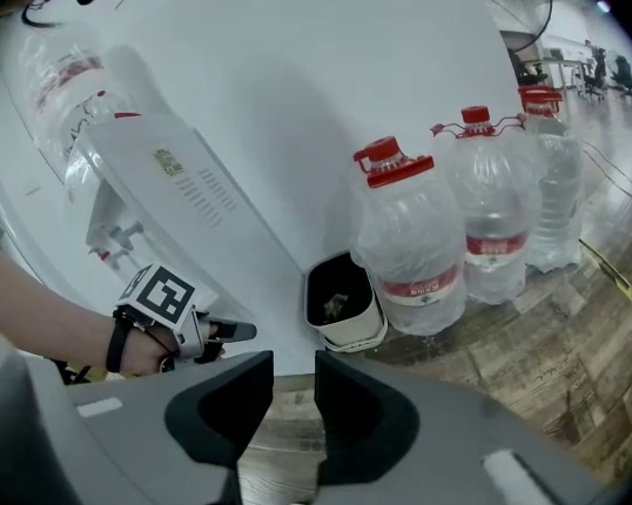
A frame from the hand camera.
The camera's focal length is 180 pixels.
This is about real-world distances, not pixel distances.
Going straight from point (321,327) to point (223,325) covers 27 cm.
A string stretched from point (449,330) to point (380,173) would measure 49 cm.
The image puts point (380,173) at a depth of 26 cm.
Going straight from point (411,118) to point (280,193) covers 41 cm.
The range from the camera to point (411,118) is 38 cm.
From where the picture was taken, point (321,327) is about 42 cm away.
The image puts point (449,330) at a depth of 44 cm.
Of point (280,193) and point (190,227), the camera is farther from point (280,193).
